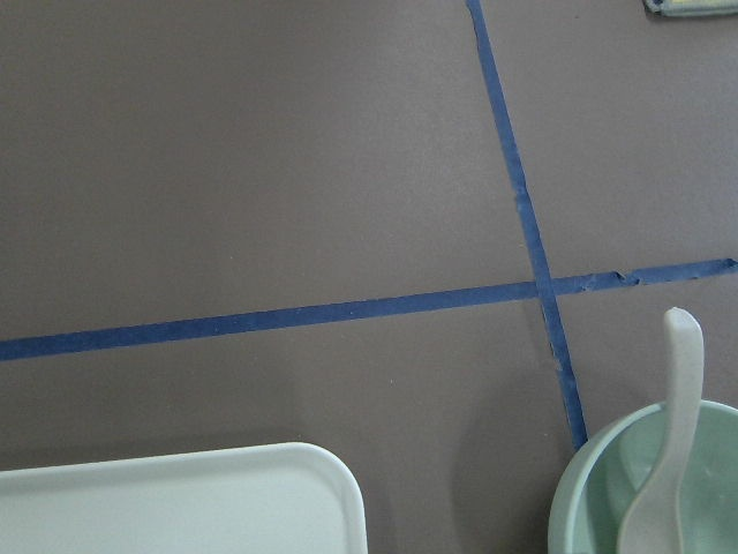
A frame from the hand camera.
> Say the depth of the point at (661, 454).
It's 242 millimeters away.
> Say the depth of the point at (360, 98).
It's 320 millimeters away.
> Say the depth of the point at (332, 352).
It's 279 millimeters away.
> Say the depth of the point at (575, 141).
It's 334 millimeters away.
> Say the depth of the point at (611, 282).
It's 312 millimeters away.
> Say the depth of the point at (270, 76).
It's 315 millimeters away.
